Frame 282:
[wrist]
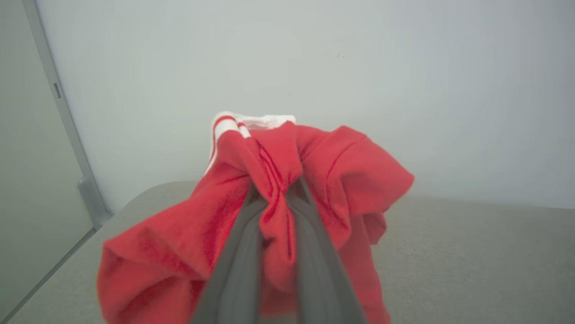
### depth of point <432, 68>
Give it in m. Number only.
0.476

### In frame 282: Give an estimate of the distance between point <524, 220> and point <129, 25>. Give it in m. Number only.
0.927

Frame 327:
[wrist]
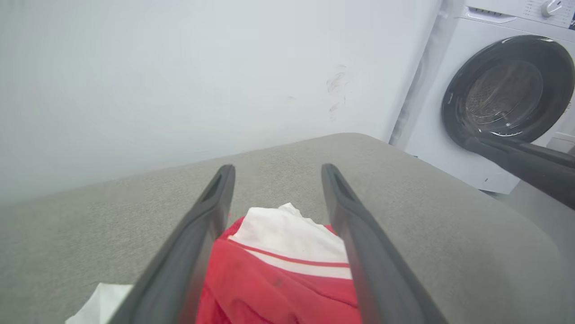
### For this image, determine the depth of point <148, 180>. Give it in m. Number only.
0.355

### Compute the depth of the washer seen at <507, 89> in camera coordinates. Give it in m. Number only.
0.922

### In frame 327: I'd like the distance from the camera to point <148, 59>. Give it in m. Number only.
0.427

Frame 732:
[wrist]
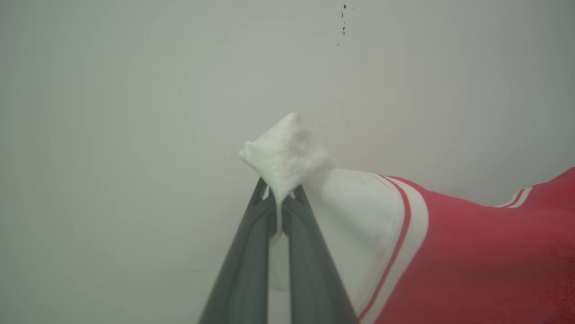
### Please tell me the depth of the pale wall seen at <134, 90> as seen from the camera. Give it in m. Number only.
0.330

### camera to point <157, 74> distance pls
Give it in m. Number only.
0.341

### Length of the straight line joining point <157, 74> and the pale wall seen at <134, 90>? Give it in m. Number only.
0.042

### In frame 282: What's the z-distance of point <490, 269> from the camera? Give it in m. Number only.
0.280

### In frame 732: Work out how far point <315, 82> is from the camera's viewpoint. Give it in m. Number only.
0.422

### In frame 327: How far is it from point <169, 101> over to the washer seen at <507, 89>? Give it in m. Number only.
1.335

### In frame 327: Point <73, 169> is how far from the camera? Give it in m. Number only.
0.430

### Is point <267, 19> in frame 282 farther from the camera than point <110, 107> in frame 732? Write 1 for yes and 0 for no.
1

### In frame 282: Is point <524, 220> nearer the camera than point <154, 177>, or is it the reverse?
point <524, 220>

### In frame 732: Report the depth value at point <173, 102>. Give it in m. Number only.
0.355

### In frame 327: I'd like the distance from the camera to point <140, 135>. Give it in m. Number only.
0.477

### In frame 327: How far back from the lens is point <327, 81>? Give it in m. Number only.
0.724

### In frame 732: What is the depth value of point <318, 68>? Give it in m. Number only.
0.419

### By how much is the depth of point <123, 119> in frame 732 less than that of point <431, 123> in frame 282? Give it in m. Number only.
0.195

